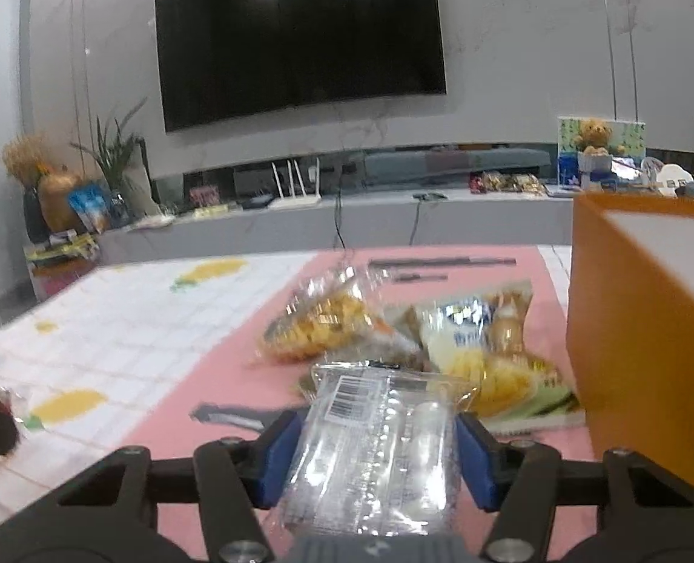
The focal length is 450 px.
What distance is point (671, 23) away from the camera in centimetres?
130.7

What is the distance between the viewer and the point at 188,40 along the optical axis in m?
1.683

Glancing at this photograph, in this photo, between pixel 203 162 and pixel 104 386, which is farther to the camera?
pixel 203 162

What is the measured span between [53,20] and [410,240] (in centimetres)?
237.0

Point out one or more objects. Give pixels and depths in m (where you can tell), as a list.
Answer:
- white-and-yellow bag (481, 354): 0.239 m
- orange box (682, 366): 0.105 m
- clear barcoded packet (378, 439)
- low TV bench (385, 215): 1.599 m

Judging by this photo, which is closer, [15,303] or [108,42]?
[108,42]

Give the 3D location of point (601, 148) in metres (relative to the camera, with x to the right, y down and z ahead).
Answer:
(0.947, -0.523, 1.476)

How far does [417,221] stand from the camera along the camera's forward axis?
158.1 cm

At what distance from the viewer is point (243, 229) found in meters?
1.727

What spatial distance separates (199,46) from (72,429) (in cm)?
184.4

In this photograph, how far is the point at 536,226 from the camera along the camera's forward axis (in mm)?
1491

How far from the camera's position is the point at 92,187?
197.5 cm

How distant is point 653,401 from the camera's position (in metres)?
0.126

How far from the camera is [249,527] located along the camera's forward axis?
0.203 ft

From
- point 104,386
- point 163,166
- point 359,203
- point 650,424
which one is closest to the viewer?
point 650,424

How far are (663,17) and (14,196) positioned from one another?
3.401 meters

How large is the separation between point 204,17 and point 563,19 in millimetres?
1461

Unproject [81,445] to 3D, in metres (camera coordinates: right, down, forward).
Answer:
(-0.183, 0.107, 0.257)
